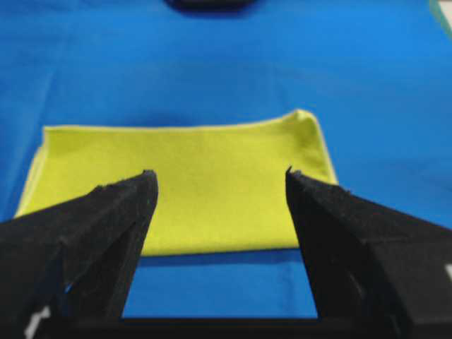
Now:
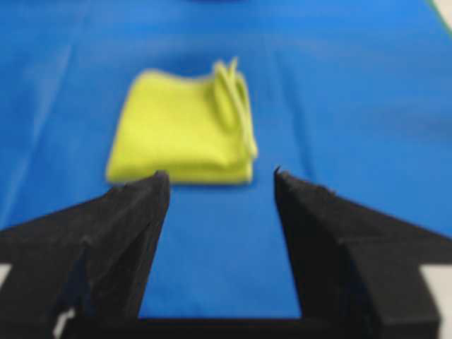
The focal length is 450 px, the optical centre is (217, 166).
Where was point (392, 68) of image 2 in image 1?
[406, 113]
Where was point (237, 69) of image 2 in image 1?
hidden
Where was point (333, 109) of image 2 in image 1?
[340, 163]
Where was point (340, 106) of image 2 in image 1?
[347, 160]
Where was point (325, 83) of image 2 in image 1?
[332, 129]
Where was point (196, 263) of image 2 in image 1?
out of view
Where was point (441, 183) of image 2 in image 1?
out of view
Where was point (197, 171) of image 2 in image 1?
[181, 239]
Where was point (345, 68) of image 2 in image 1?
[354, 110]
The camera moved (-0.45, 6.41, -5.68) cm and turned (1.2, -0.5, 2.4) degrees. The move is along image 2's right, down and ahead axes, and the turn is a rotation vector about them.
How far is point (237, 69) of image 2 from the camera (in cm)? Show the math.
In image 1: hidden, so can't triangulate
Estimated depth ≈ 56.3 cm
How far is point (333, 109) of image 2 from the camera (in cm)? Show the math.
In image 1: (340, 163)
Lens distortion: small
With the camera's turn undone = (340, 163) rotated by (-1.2, 0.5, -2.4) degrees = (344, 167)
Shift in y = 167 - 109 = 58 px
Pixels from centre = 167 - 166 = 1 px
Depth = (focal length * move down - pixels from centre * move ahead) / shift = (450 * 6.41 - 1 * (-5.68)) / 58 = (2884.5 - (-5.68)) / 58 = 2890.18 / 58 = 49.8 cm
